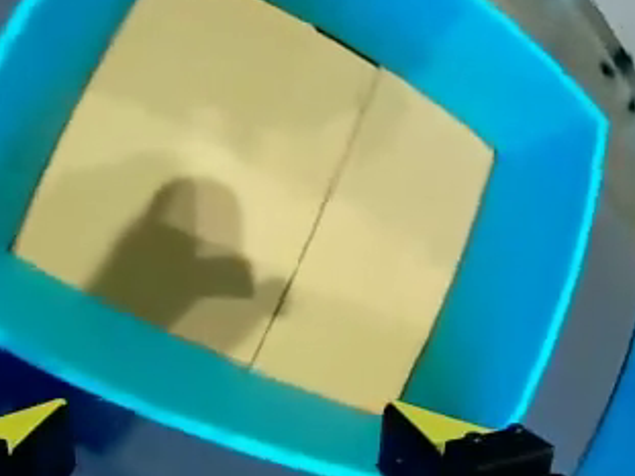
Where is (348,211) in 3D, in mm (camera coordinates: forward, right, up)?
(357, 26, 22)

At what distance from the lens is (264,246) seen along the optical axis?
335 mm

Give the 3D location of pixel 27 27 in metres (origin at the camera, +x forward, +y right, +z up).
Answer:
(0.160, -0.137, 0.108)

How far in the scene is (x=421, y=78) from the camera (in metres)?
0.353

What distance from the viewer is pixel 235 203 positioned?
327mm

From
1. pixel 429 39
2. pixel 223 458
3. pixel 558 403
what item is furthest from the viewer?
pixel 558 403

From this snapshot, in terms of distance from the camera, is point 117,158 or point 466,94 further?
point 466,94

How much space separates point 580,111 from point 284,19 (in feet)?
0.823

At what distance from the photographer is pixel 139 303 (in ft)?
1.001

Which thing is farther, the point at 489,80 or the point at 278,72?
the point at 278,72

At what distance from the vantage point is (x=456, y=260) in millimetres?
395

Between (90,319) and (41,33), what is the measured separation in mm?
178

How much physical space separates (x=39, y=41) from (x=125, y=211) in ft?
0.487

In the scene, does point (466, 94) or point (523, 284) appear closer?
point (523, 284)

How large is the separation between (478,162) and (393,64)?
0.416 ft

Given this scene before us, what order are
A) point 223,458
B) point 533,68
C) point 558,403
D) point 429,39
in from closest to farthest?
1. point 533,68
2. point 429,39
3. point 223,458
4. point 558,403

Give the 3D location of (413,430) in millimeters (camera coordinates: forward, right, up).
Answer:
(97, 25, -46)

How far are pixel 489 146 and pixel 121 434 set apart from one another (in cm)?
42.7

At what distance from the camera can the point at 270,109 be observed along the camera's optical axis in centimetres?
33.3

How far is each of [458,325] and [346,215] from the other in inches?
5.41

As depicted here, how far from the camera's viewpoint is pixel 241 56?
0.323m

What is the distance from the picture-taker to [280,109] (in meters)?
0.335

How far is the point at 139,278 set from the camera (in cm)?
30.4
